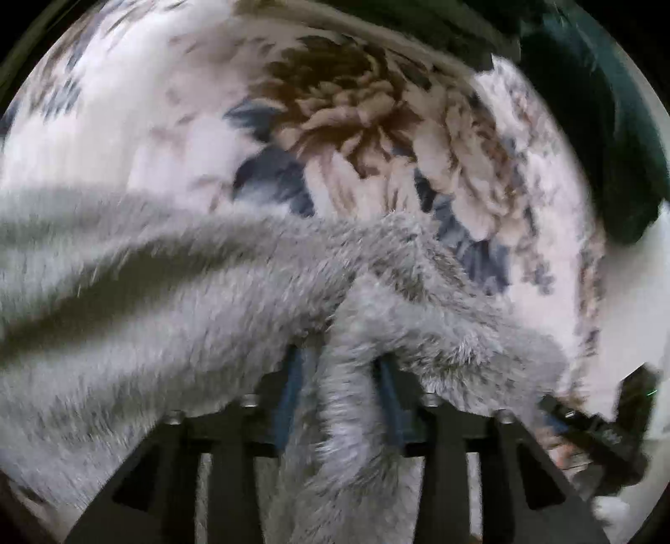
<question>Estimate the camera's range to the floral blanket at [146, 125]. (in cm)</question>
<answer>I'd say 11.3 centimetres.</answer>
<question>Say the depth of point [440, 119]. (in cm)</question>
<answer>20.4 centimetres, roughly.</answer>
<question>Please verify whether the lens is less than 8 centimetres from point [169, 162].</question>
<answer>Nope.</answer>
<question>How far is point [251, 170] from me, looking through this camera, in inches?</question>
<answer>Its depth is about 5.6 inches.</answer>
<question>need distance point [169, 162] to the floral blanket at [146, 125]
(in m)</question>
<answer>About 0.043 metres, straight-line.</answer>
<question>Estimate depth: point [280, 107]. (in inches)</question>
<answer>It's 5.8 inches away.</answer>
